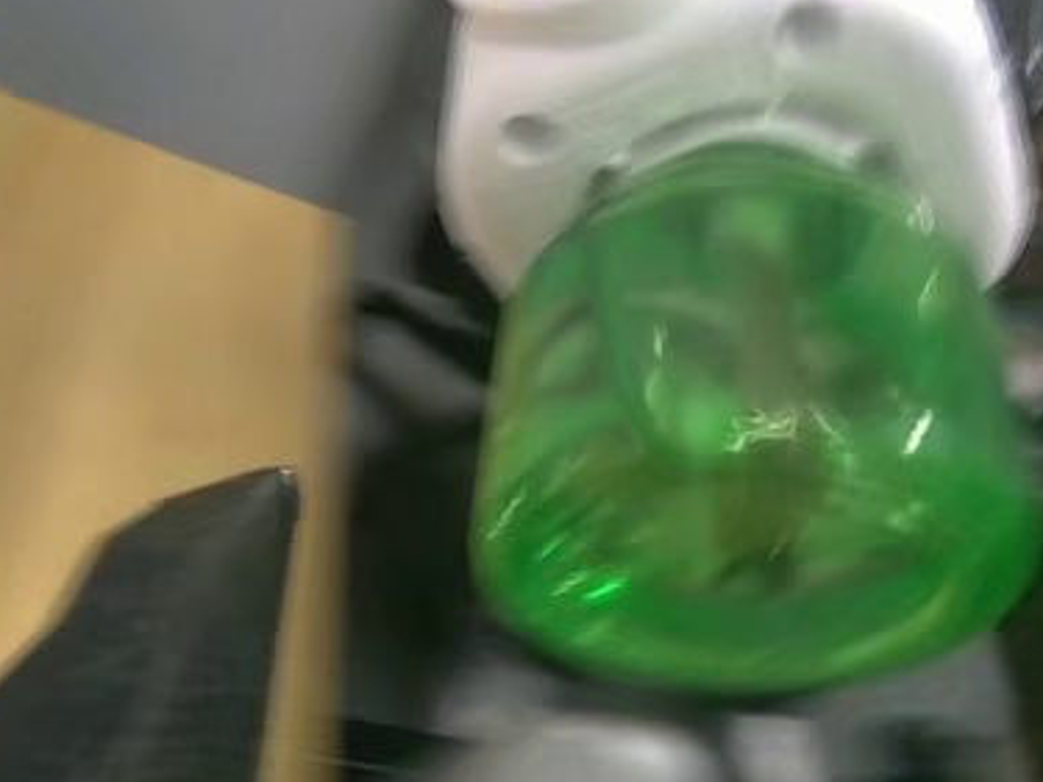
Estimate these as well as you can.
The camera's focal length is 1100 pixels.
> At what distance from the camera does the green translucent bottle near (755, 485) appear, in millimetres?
82 mm
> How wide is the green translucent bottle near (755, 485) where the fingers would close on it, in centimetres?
4.3 cm
